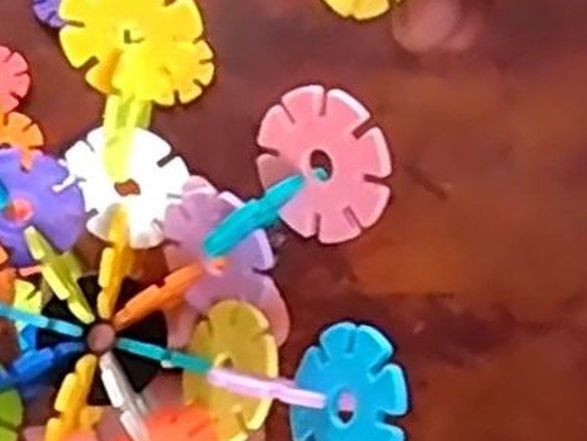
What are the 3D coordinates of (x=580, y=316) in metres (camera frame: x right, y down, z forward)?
(0.098, 0.033, 0.391)

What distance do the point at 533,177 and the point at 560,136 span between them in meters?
0.020

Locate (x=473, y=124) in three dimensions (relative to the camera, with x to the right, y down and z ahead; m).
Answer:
(0.067, -0.036, 0.426)

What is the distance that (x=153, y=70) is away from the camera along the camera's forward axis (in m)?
0.249

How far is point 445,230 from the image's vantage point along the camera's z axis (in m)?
0.406

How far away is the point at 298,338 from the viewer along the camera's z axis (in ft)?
1.293

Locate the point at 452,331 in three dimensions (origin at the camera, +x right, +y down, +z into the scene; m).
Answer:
(0.055, 0.039, 0.393)

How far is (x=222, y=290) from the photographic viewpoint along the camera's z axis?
261mm

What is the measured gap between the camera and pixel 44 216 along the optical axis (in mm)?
268

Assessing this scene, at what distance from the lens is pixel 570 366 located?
385mm

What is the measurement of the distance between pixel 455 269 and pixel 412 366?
3.9 cm

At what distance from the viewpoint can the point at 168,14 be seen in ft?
0.797

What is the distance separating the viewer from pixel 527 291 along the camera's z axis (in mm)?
395

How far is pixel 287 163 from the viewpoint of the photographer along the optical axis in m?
0.240
